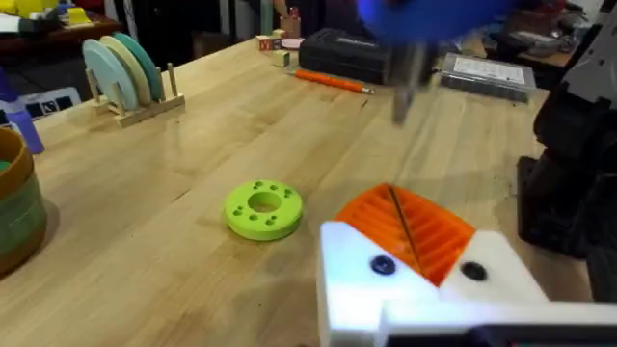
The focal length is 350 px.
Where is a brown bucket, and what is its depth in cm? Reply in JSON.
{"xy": [14, 201], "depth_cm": 30.8}
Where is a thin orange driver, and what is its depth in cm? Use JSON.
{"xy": [332, 82], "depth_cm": 75.6}
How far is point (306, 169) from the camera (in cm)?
49.9
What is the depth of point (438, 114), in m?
0.682
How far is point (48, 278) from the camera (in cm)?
32.6
